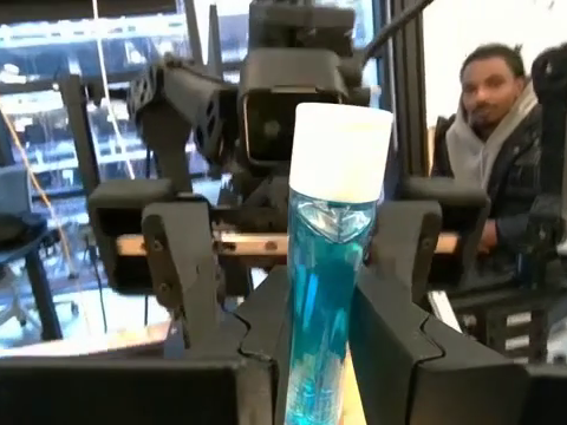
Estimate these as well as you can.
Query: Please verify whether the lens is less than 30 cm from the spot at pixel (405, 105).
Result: No.
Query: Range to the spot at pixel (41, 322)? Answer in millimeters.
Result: Roughly 2064 mm.
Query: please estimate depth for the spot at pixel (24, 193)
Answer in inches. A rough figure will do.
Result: Roughly 99 in from the viewpoint.
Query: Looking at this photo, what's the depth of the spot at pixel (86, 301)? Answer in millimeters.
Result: Roughly 2790 mm.
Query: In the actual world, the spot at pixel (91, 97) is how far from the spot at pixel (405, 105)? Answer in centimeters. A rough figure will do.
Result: Looks like 84 cm.
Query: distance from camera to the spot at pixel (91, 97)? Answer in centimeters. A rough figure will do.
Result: 102 cm from the camera.
